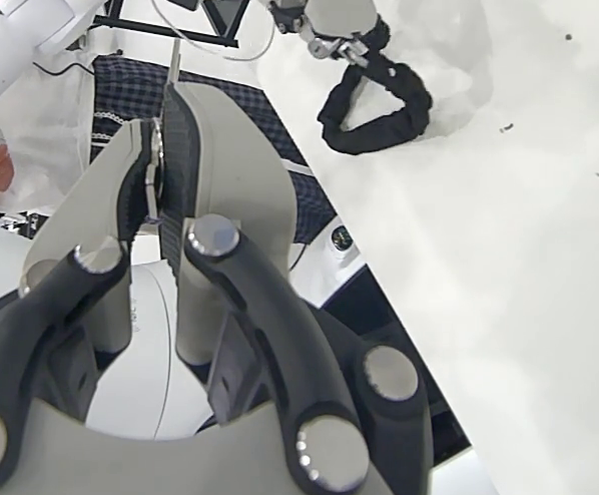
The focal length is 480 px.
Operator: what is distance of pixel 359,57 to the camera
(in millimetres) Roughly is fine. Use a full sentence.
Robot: The image puts pixel 359,57 at a depth of 387 millimetres.
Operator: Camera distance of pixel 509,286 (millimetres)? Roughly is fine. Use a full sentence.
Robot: Looking through the camera, pixel 509,286 is about 466 millimetres away.
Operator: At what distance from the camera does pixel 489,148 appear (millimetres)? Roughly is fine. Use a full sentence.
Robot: Measured from the camera, pixel 489,148 is 465 millimetres away.
